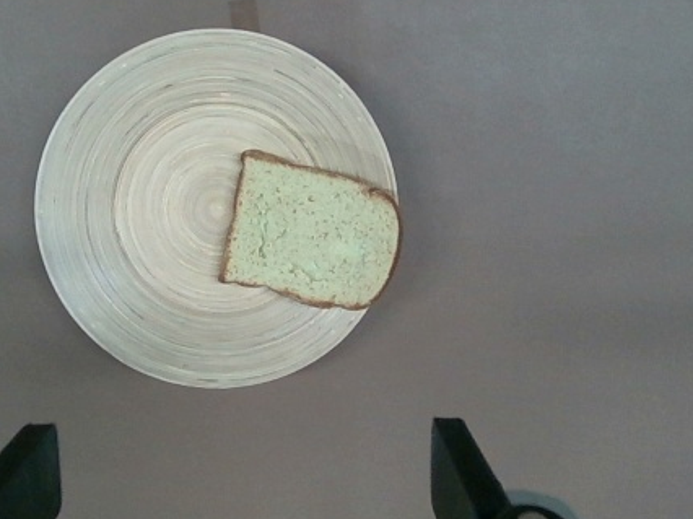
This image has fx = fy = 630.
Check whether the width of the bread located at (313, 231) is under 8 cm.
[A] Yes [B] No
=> [B] No
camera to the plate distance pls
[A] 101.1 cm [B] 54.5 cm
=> [B] 54.5 cm
